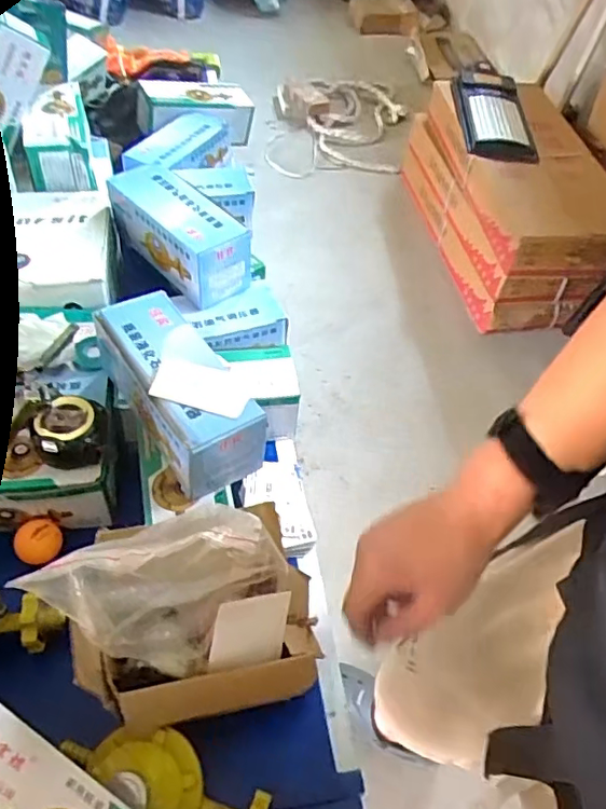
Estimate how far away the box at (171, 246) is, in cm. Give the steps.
Edges: (119, 173), (244, 290)
Physical span ≈ 19.8 cm
Span in the image = √((244 - 119)² + (290 - 173)²) = 171 px
Focal length ≈ 630 px
Depth = focal length · physical span / span in the image = 630 · 19.8 / 171 = 72.9 cm
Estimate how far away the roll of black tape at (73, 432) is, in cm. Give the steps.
Edges: (29, 428), (106, 428)
Physical span ≈ 6.8 cm
Span in the image = 106 - 29 = 77 px
Depth = focal length · physical span / span in the image = 630 · 6.8 / 77 = 55.6 cm
